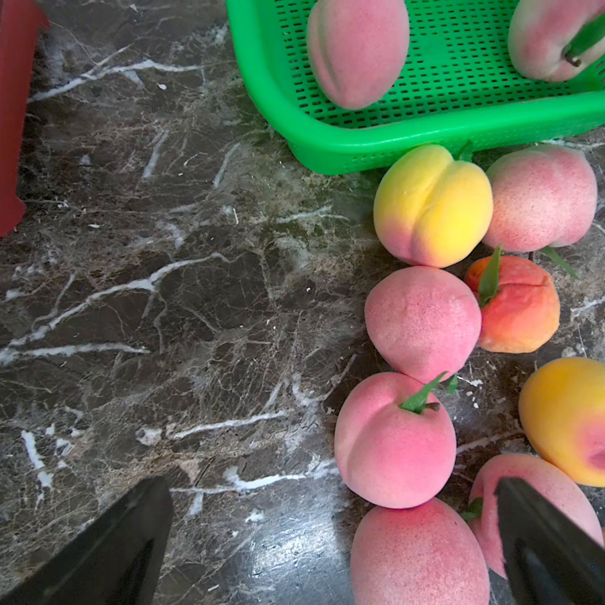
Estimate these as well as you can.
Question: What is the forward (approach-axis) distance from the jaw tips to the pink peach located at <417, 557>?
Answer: That'd be 48 mm.

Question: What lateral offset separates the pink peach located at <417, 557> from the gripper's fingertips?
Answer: Maybe 49 mm to the right.

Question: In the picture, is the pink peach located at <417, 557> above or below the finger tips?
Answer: The pink peach located at <417, 557> appears below the finger tips in the picture.

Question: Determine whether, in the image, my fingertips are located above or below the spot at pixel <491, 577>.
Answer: The fingertips appear above the spot at pixel <491, 577> in the image.

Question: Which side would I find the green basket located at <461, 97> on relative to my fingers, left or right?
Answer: My answer: right.

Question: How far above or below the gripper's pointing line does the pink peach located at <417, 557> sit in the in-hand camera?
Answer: Roughly 121 mm down.

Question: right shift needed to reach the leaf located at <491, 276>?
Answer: yep

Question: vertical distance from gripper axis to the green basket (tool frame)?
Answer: I'd say 104 mm up.

